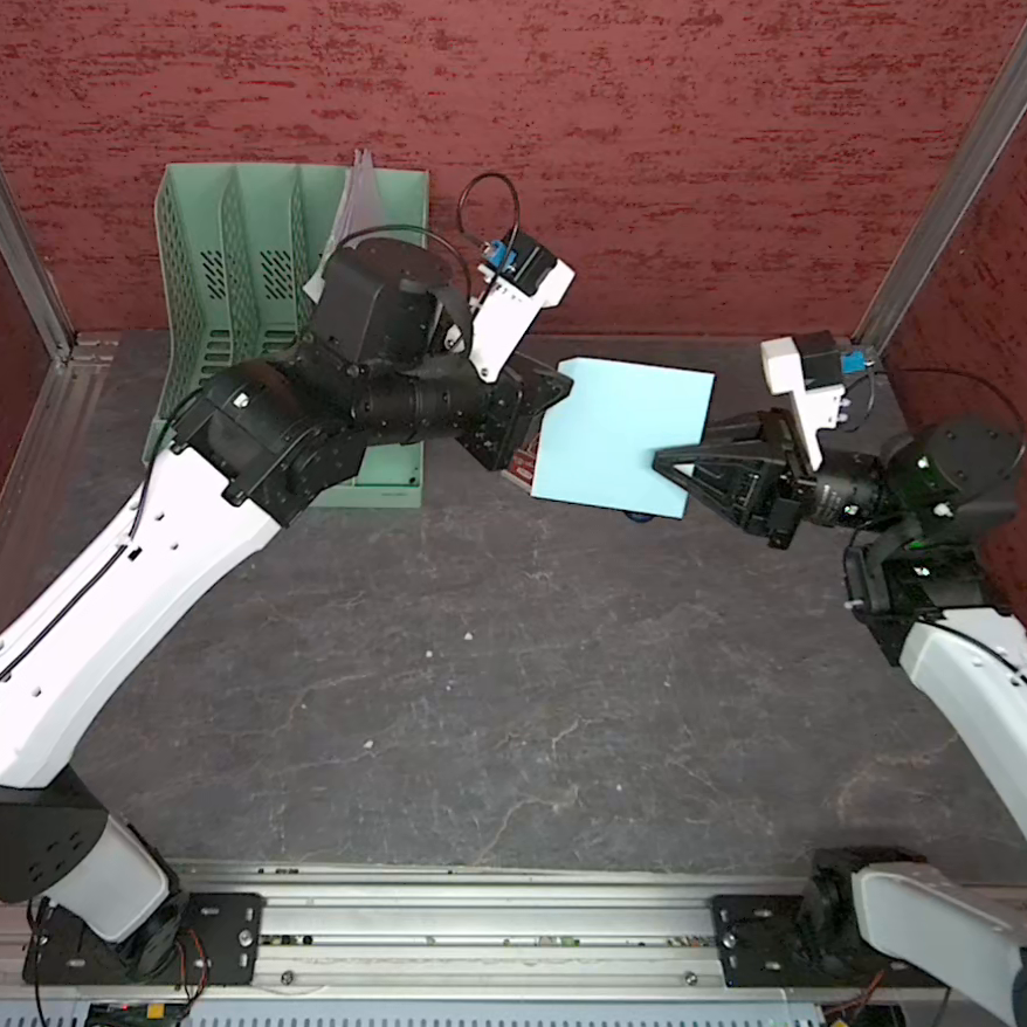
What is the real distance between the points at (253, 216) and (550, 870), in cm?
82.8
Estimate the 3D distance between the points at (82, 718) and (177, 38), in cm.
75.8
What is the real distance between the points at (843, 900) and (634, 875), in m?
0.195
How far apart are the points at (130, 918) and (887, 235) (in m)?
1.147
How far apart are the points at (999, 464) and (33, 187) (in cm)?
107.0
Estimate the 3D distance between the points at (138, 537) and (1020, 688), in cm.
51.4
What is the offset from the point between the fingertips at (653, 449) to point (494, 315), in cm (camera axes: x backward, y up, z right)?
9.9, 8.9, -12.8
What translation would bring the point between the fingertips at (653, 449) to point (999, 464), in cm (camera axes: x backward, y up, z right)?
10.4, -0.6, 19.1
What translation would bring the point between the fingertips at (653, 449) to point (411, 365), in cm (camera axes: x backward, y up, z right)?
14.7, 5.5, -18.0
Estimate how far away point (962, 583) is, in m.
0.577
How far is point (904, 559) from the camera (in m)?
0.583
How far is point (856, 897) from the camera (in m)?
0.644
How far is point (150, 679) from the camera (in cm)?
90.9
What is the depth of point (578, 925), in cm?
121.9
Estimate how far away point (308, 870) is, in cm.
81.7
